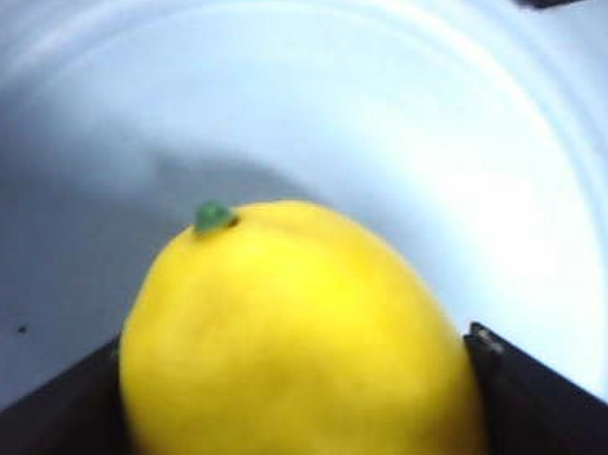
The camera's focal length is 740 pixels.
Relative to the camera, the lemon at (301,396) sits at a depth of 10.3 centimetres.
